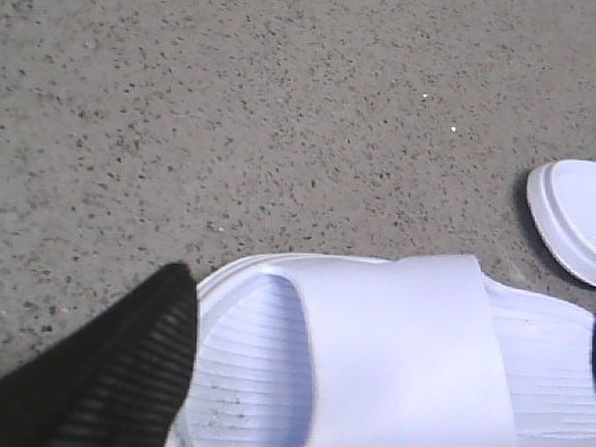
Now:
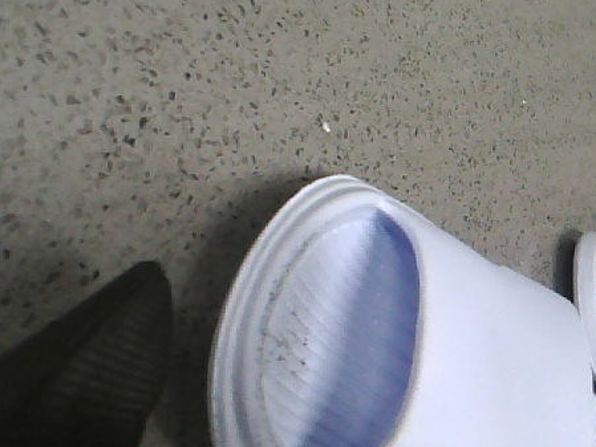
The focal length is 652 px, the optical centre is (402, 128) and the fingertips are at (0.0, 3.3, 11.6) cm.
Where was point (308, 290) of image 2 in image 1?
[224, 363]
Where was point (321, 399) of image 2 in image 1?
[271, 434]
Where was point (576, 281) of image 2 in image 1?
[535, 217]
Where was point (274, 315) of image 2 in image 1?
[190, 398]
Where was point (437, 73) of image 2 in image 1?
[316, 125]
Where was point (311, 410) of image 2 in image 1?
[263, 445]
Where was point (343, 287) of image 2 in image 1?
[264, 344]
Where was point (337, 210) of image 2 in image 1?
[223, 294]
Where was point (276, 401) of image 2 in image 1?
out of view
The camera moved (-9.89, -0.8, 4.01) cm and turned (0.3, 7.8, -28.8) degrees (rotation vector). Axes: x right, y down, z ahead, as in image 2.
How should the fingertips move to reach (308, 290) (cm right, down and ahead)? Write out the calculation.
Same point in image 1: (224, 363)
Lens distortion: small
With the camera's turn undone = (224, 363) rotated by (-0.3, -7.8, 28.8) degrees = (27, 236)
Shift in x = 27 − 308 = -281 px
Pixels from centre = 27 − 402 = -375 px
Depth = (focal length × move right − pixels from centre × move ahead) / shift = (652 × (-9.89) − (-375) × 4.01) / (-281) = (-6448.28 − (-1503.75)) / (-281) = -4944.53 / (-281) = 17.6 cm
Right of the camera = (x − centre x) × depth / focal length = (308 − 402) × 17.6 / 652 = -2.5 cm
Down from the camera = (y − centre y) × depth / focal length = (290 − 128) × 17.6 / 652 = 4.4 cm
From the fingertips = (right, down, depth) − fingertips = (-2.5, 4.4, 17.6) − (0.0, 3.3, 11.6) = (-2.5, 1.1, 6.0) cm
If I closed now, would that point be between the fingertips? no
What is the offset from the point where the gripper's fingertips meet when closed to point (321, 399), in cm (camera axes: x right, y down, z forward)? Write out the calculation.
Same point in image 1: (271, 434)
Lens distortion: small
With the camera's turn undone = (271, 434) rotated by (-0.3, -7.8, 28.8) degrees = (37, 325)
Shift in x = 37 − 321 = -284 px
Pixels from centre = 37 − 402 = -365 px
Depth = (focal length × move right − pixels from centre × move ahead) / shift = (652 × (-9.89) − (-365) × 4.01) / (-284) = (-6448.28 − (-1463.65)) / (-284) = -4984.63 / (-284) = 17.6 cm
Right of the camera = (x − centre x) × depth / focal length = (321 − 402) × 17.6 / 652 = -2.2 cm
Down from the camera = (y − centre y) × depth / focal length = (399 − 128) × 17.6 / 652 = 7.3 cm
From the fingertips = (right, down, depth) − fingertips = (-2.2, 7.3, 17.6) − (0.0, 3.3, 11.6) = (-2.2, 4.0, 6.0) cm
If I closed now, would that point be between the fingertips? no
